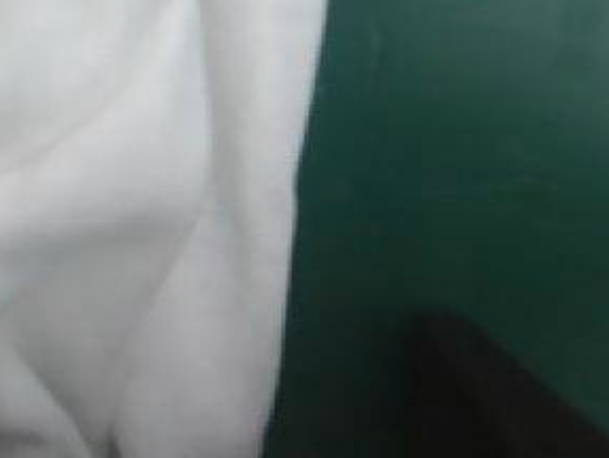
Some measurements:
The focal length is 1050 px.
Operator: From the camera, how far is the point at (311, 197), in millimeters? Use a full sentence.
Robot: The point at (311, 197) lies at roughly 107 millimetres from the camera.
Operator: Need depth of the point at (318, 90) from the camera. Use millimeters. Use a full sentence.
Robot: The distance between the camera and the point at (318, 90) comes out to 103 millimetres.
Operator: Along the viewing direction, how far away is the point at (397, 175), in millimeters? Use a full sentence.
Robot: The estimated depth of the point at (397, 175) from the camera is 106 millimetres.
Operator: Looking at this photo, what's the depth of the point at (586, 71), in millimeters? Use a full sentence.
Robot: The z-distance from the camera to the point at (586, 71) is 101 millimetres.
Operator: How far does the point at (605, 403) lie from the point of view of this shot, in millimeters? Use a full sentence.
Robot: The point at (605, 403) appears at a camera distance of 116 millimetres.
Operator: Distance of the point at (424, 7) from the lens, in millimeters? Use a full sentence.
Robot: Judging by eye, the point at (424, 7) is 99 millimetres from the camera.
